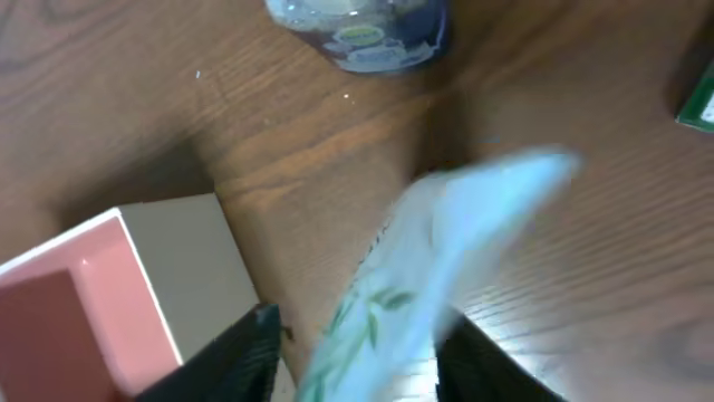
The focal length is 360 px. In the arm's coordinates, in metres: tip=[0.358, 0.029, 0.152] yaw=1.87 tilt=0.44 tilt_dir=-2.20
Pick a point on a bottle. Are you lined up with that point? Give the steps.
Bottle: pixel (377, 35)
Going straight down, the gripper lands at: (418, 231)
Offset right in the image ≈ -0.012 m
Offset up in the image ≈ 0.104 m
Image right, in the arm's axes = (cos(yaw), sin(yaw)) = (cos(1.87), sin(1.87)) = (-0.295, 0.956)
Image up, in the arm's axes = (-sin(yaw), cos(yaw)) = (-0.956, -0.295)
Move = offset right × image right + offset up × image up = -0.012 × (-0.295, 0.956) + 0.104 × (-0.956, -0.295) = (-0.096, -0.042) m
Goal = tip + move = (0.358, 0.029) + (-0.096, -0.042) = (0.262, -0.013) m
Distance to move = √((-0.096)² + (-0.042)²) = 0.105 m
Lined up (within 0.02 m)? 0.105 ≥ 0.02, so no
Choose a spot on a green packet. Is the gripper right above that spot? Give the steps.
Green packet: pixel (695, 116)
Going straight down, the gripper lands at: (418, 231)
Offset right in the image ≈ 0.145 m
Offset up in the image ≈ 0.070 m
Image right, in the arm's axes = (cos(yaw), sin(yaw)) = (cos(1.87), sin(1.87)) = (-0.295, 0.956)
Image up, in the arm's axes = (-sin(yaw), cos(yaw)) = (-0.956, -0.295)
Move = offset right × image right + offset up × image up = 0.145 × (-0.295, 0.956) + 0.070 × (-0.956, -0.295) = (-0.110, 0.118) m
Goal = tip + move = (0.358, 0.029) + (-0.110, 0.118) = (0.248, 0.147) m
Distance to move = √((-0.110)² + 0.118²) = 0.161 m
Lined up (within 0.02 m)? 0.161 ≥ 0.02, so no
